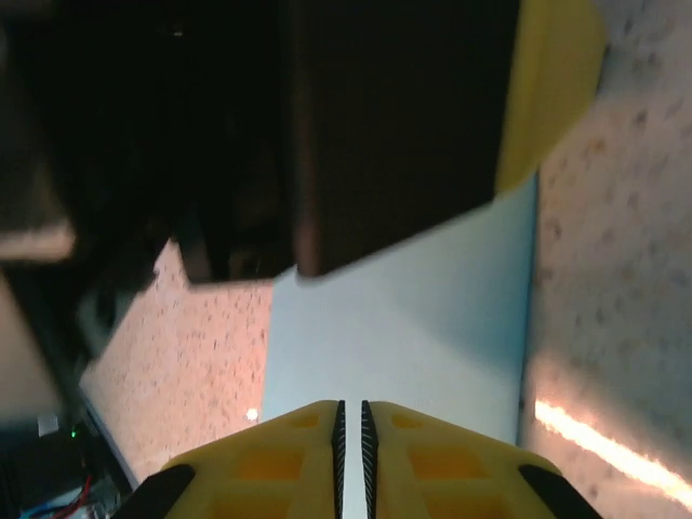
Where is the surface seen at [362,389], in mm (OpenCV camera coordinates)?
(5, 45, 151)

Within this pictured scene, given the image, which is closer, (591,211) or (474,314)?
(591,211)

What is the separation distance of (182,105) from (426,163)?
3.7 centimetres

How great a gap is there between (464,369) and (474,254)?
0.108 feet

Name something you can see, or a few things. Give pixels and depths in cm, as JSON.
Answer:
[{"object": "paper", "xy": [411, 314], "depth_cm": 13.1}]

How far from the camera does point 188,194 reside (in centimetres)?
6.7

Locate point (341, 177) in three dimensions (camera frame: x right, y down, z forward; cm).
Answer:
(-0.1, -1.3, 6.2)

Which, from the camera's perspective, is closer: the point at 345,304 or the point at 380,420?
the point at 380,420

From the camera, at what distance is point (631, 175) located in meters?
0.086

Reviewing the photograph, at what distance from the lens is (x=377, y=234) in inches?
2.67

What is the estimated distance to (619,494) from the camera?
0.315 ft

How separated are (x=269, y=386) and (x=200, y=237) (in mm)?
136

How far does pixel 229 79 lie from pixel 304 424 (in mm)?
59

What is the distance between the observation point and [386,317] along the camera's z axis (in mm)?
138

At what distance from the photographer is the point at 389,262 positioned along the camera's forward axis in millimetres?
134

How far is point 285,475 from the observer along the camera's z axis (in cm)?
6.9

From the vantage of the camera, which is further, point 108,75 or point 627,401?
point 627,401

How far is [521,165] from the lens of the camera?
67 mm
